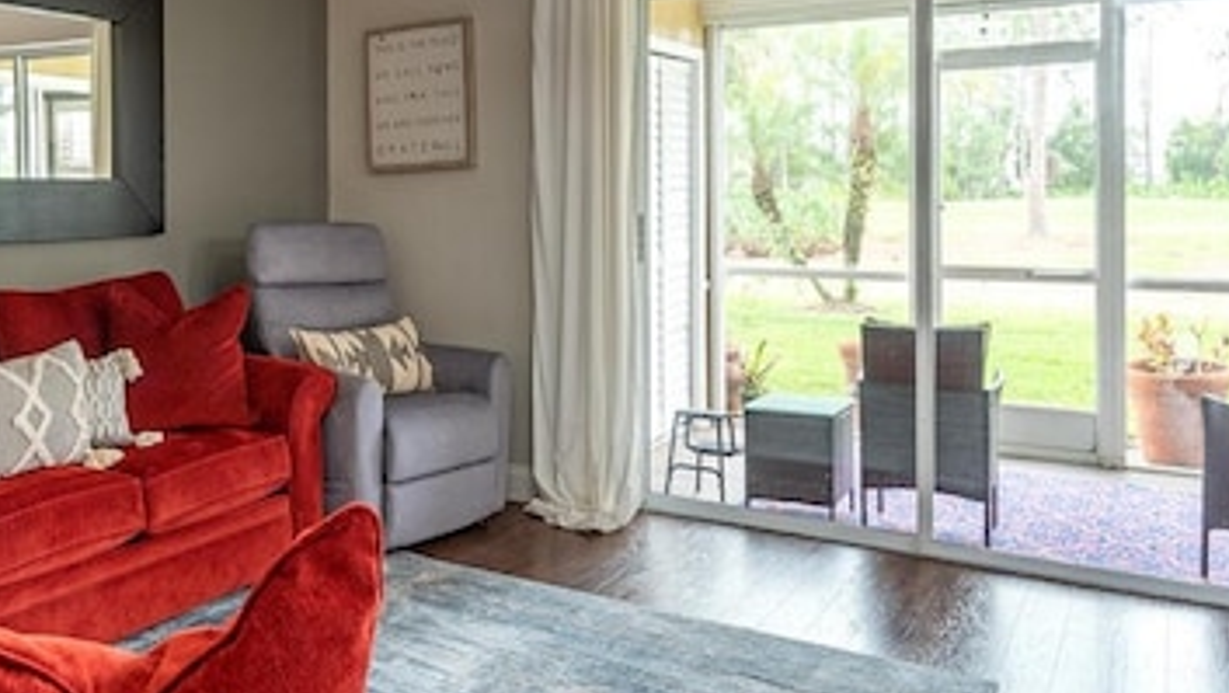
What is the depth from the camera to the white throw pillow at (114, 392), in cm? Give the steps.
Opposite edges: (114, 349), (114, 448)
True size parallel to the image plane ≈ 31.2 cm
Apparent size = 448 - 349 = 99 px
Focal length ≈ 1070 px
Distance from the camera = focal length × true size / apparent size = 1070 × 31.2 / 99 = 337.2 cm
